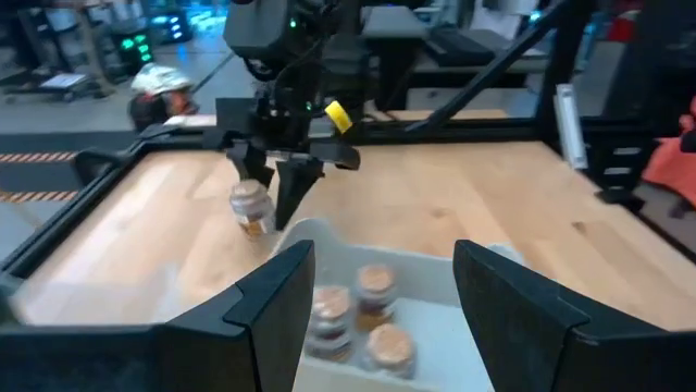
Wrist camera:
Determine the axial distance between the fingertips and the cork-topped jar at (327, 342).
roughly 112 millimetres
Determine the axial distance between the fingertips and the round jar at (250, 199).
roughly 253 millimetres
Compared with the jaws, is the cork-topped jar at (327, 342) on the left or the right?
left
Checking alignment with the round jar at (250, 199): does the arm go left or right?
left
